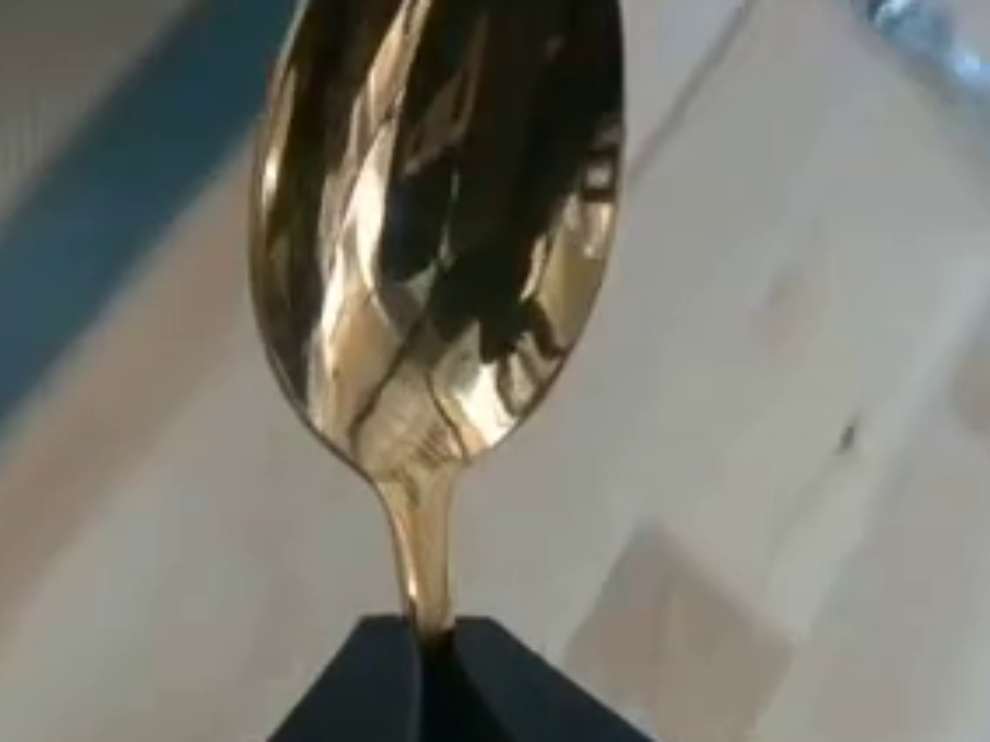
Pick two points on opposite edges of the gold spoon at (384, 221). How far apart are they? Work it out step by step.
Physical span ≈ 3.4 cm
Edges: (252, 207), (614, 247)
Apparent span = √((614 - 252)² + (247 - 207)²) = 364 px
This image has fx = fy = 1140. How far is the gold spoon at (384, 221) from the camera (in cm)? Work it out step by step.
Distance = focal length · physical span / apparent span = 1140 · 3.4 / 364 = 10.6 cm
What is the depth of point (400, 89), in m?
0.098
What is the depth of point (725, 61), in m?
0.273
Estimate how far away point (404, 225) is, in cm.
10.0
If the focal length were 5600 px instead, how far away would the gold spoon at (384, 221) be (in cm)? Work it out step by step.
Distance = focal length · physical span / apparent span = 5600 · 3.4 / 364 = 52.3 cm
